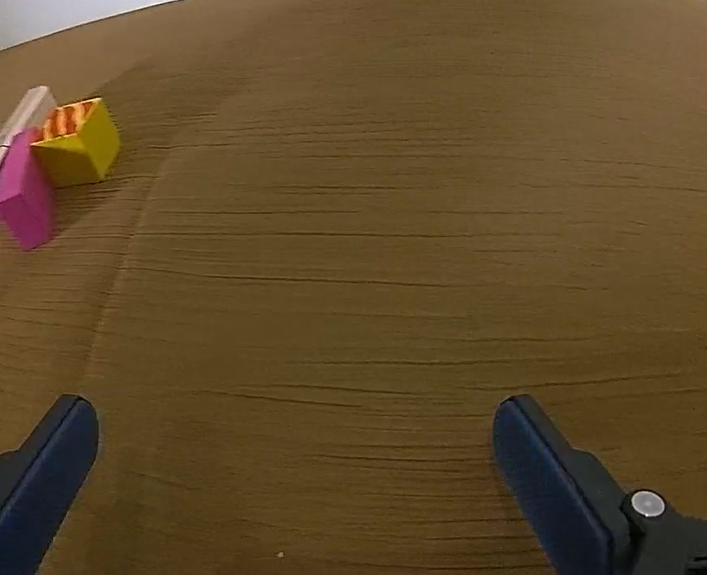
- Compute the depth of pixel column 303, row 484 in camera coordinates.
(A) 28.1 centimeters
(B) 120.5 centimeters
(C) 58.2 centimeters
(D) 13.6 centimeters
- D
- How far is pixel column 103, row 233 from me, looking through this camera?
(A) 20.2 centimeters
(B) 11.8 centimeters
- A
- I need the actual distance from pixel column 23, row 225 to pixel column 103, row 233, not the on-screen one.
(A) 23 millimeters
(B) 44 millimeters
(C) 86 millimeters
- B
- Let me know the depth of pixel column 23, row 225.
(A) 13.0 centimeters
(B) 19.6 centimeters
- B
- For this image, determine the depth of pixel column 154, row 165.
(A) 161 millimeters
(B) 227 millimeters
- B
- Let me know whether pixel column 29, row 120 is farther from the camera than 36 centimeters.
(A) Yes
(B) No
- B
